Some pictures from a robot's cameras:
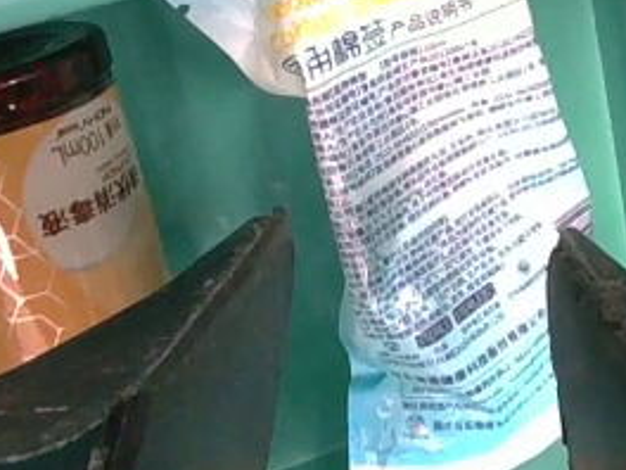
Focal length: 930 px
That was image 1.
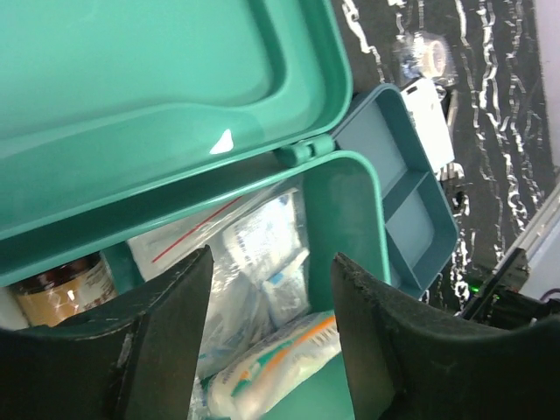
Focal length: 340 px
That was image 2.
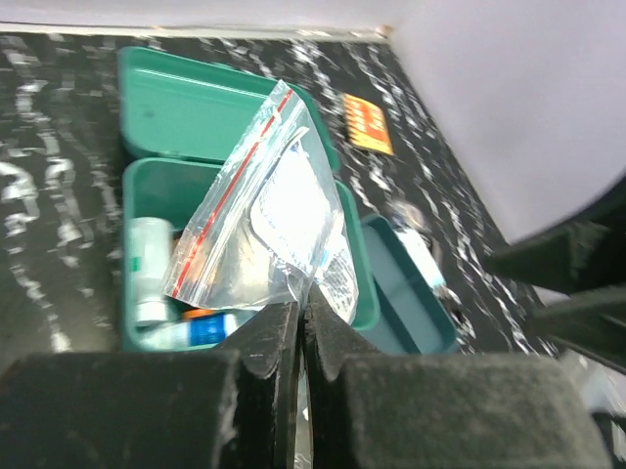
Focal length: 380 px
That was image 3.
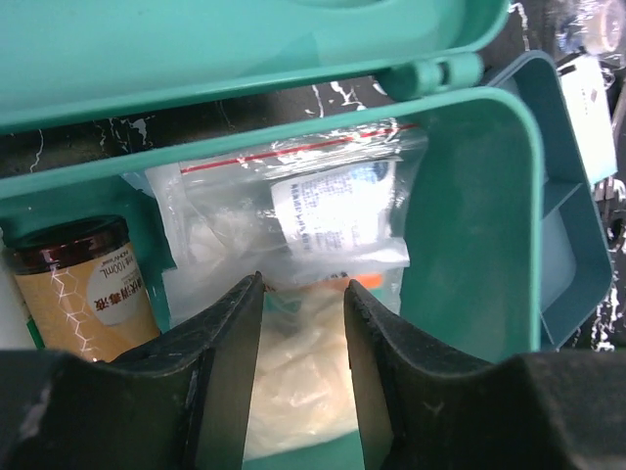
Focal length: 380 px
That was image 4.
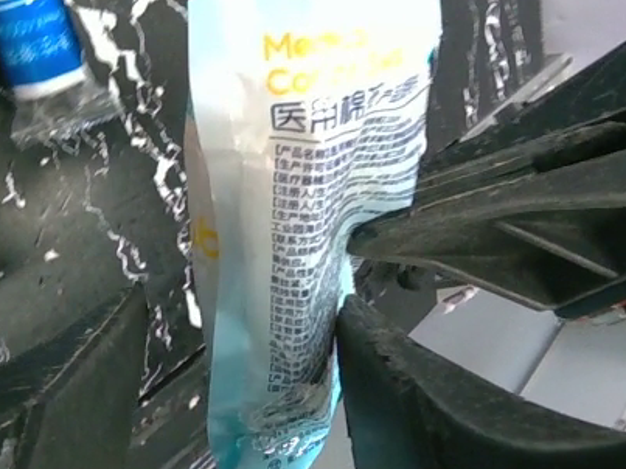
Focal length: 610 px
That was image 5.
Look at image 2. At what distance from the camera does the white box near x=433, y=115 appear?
about 0.354 meters
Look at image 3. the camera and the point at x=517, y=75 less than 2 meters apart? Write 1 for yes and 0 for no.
1
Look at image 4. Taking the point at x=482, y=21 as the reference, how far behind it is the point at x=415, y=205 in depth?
about 0.056 meters
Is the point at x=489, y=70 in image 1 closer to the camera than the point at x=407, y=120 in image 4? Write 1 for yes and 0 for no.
0
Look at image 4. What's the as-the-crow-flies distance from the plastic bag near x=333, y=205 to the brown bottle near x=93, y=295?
about 0.096 meters
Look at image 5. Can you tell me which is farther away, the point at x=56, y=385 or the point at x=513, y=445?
the point at x=56, y=385
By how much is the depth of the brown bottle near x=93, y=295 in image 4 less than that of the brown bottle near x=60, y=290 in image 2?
0.023 meters
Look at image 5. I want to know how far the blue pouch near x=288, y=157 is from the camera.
about 0.096 meters
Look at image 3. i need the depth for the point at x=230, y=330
about 0.339 meters
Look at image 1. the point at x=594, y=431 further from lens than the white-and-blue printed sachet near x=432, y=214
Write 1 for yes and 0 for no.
0
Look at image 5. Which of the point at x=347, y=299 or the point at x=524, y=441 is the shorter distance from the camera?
the point at x=524, y=441
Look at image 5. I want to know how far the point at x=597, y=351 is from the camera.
about 0.804 meters
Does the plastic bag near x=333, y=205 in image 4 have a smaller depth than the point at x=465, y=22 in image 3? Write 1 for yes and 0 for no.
1
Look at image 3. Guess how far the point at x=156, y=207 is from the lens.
about 0.377 meters
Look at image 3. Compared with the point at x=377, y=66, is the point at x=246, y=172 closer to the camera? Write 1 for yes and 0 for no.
1
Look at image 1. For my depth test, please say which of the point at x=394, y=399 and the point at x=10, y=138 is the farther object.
the point at x=394, y=399
